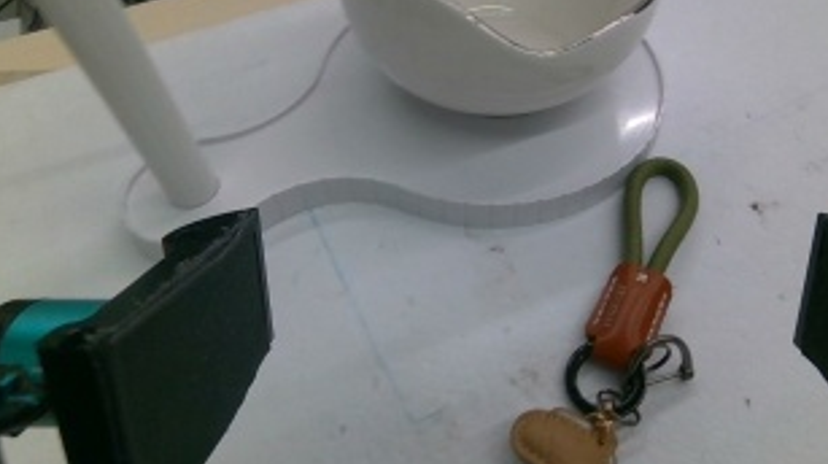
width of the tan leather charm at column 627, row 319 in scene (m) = 0.021
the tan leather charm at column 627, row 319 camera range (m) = 0.207
